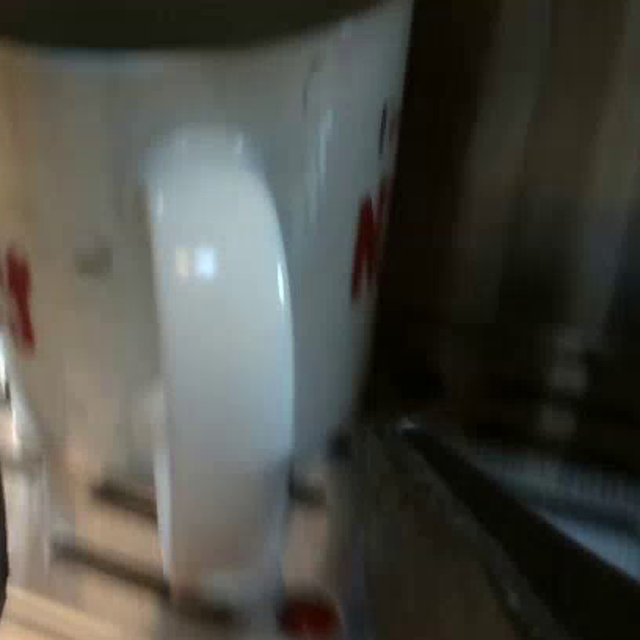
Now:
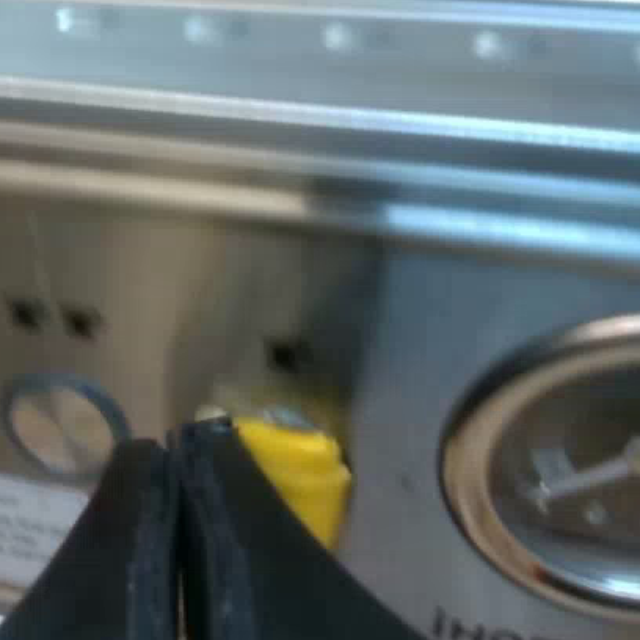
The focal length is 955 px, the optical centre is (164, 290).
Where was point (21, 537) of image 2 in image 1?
out of view
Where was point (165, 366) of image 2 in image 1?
out of view
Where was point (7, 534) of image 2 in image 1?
out of view
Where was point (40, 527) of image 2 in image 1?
out of view
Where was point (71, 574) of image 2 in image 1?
on the gripper
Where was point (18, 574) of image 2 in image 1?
out of view
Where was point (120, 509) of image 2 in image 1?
on the gripper
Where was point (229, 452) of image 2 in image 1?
on the gripper
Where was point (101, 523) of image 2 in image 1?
on the gripper
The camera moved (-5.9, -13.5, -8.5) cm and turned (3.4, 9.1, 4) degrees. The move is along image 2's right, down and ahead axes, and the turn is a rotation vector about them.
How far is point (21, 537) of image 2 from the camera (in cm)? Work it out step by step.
Match in image 1: out of view, so can't triangulate
Depth ~ 15.5 cm
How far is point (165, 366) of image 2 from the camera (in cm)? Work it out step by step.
Match in image 1: out of view, so can't triangulate
Depth ~ 12.2 cm
